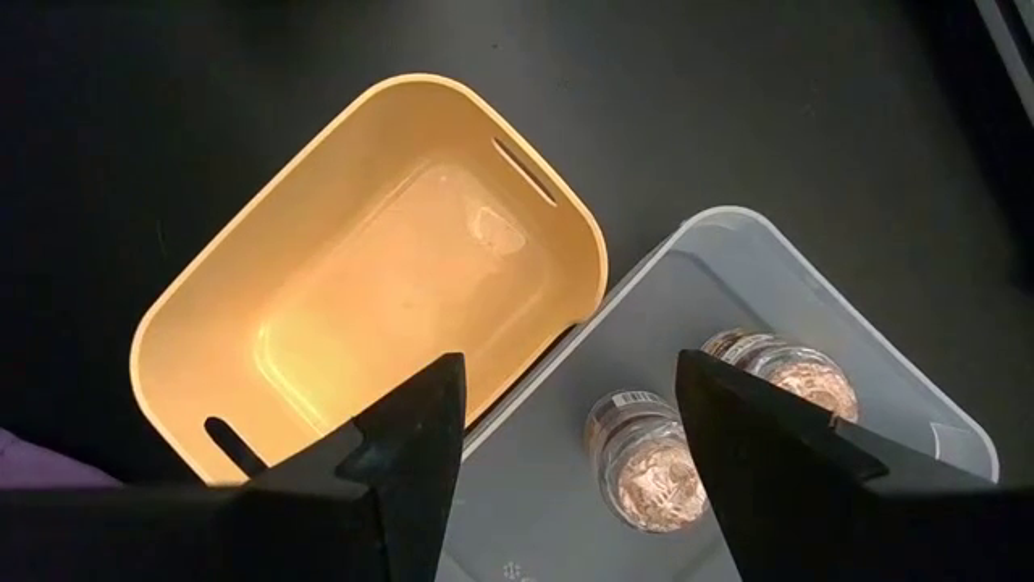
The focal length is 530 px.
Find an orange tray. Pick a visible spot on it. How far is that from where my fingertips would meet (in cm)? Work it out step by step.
Where the fingertips would meet: at (568, 382), depth ≈ 10.9 cm
Orange tray: at (372, 277), depth ≈ 23.4 cm
Forward = object depth - fingertip depth = 23.4 - 10.9 = 12.5 cm
Right of the fingertips ≈ -7.5 cm
Down from the fingertips ≈ -2.5 cm
Total distance = √(forward² + right² + down²) = √(12.5² + (-7.5)² + (-2.5)²) = 14.8 cm
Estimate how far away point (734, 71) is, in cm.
22.8
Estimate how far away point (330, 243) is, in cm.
22.9
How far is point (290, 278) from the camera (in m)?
0.229
